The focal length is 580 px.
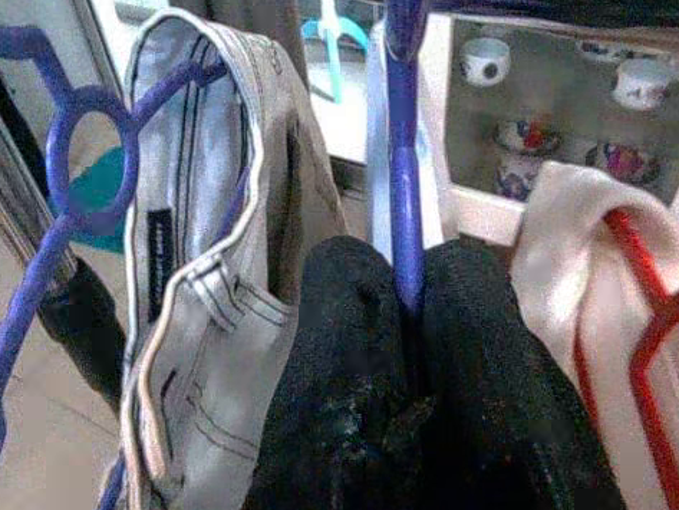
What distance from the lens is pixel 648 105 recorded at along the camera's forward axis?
643mm

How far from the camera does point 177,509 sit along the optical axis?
0.520 feet

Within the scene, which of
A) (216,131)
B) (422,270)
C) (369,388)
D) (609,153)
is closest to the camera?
(369,388)

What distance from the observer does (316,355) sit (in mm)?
69

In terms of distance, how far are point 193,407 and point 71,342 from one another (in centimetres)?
14.0

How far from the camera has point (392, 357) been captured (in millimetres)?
69

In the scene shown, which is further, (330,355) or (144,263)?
(144,263)

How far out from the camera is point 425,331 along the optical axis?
76mm

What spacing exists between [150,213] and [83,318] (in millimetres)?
65

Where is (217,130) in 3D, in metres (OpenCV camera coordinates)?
(-0.049, -0.050, 0.233)

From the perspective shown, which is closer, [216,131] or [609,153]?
[216,131]

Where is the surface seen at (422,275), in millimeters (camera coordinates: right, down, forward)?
(13, 3, 87)

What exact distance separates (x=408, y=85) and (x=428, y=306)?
0.036 meters

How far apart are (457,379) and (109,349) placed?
0.262 meters

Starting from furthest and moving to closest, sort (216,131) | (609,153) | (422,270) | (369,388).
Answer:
(609,153) → (216,131) → (422,270) → (369,388)

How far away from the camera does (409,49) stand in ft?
0.284

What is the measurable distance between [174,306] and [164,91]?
9.9 centimetres

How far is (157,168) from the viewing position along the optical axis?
24.2 cm

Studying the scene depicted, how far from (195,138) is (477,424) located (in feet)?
0.655

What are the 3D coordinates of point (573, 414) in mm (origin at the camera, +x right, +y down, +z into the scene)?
(25, 17, 62)

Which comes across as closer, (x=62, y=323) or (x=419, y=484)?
(x=419, y=484)

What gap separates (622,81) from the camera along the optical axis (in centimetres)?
66.4

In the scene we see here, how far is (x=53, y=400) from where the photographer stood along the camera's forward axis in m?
1.034
